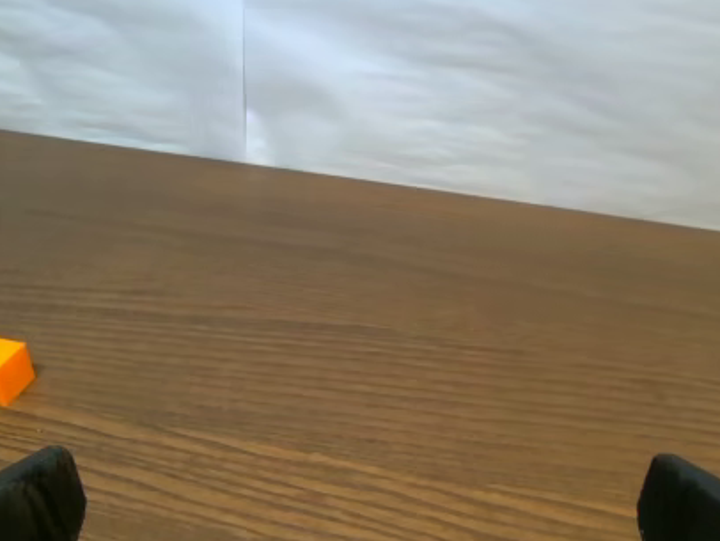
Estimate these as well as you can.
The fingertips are 16.4 cm off the table.
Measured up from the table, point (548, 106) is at 10.1 cm.
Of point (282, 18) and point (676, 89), point (676, 89) is lower.
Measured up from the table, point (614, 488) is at 0.0 cm.
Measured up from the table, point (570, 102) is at 10.8 cm.
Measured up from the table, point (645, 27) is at 18.1 cm.
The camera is 24.5 cm above the table.
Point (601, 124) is 9.1 cm above the table.
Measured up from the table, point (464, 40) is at 15.2 cm.
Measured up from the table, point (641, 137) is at 8.3 cm.
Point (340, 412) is 0.0 cm above the table.
